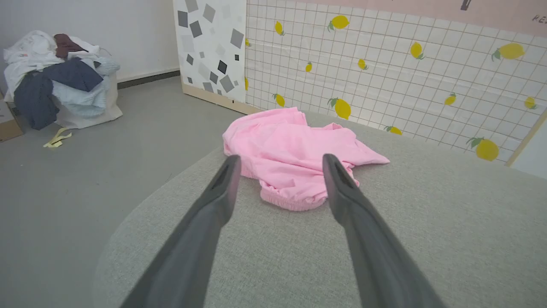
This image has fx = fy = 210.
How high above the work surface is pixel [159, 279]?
Approximately 0.156 m
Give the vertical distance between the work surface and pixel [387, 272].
Approximately 0.159 m
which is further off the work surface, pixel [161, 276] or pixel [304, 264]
Pixel [161, 276]
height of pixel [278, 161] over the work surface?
Approximately 0.043 m
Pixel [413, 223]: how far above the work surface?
Approximately 0.000 m
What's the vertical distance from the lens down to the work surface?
Approximately 0.215 m
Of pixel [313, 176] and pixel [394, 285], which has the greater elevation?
Pixel [394, 285]
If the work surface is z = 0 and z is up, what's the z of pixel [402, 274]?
Approximately 0.160 m
